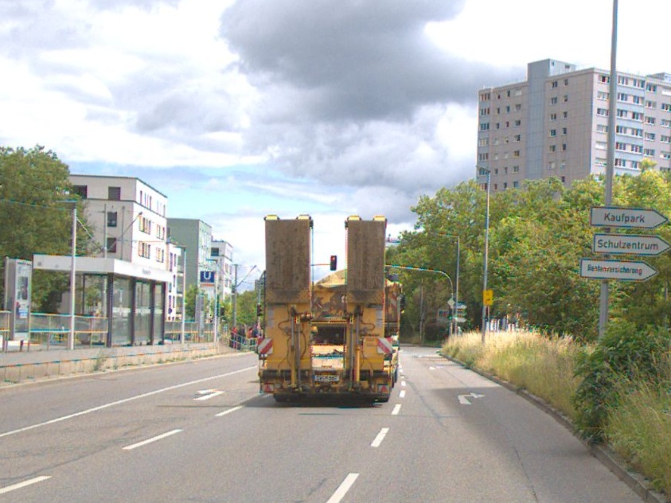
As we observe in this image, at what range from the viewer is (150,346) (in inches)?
1902

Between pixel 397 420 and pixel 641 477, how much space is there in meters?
9.09

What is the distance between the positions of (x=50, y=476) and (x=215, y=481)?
5.55 ft

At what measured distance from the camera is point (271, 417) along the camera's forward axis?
22.2 metres

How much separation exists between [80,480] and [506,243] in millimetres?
54924

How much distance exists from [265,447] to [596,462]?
14.6ft

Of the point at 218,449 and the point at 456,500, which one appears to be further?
the point at 218,449

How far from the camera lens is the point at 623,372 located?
1573cm

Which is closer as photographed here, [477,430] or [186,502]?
[186,502]

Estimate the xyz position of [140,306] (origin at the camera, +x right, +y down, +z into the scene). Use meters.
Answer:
(-6.89, 1.90, 46.97)

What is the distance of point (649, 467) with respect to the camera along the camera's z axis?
1250 centimetres

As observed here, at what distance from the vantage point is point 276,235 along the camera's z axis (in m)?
24.2

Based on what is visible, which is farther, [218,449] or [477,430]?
[477,430]

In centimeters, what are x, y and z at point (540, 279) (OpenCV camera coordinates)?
(898, 114, 5581)

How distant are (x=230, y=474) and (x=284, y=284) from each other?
34.1ft

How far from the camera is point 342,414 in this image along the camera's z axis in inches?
908

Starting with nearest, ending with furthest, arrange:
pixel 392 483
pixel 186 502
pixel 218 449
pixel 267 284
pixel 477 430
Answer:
pixel 186 502, pixel 392 483, pixel 218 449, pixel 477 430, pixel 267 284

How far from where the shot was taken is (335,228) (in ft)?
78.8

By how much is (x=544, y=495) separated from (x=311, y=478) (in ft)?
8.60

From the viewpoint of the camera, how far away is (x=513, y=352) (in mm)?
38012

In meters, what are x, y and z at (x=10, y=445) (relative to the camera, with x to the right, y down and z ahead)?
(-4.14, 2.38, 16.96)

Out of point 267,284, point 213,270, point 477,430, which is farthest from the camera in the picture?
point 213,270

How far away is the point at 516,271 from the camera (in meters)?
57.3
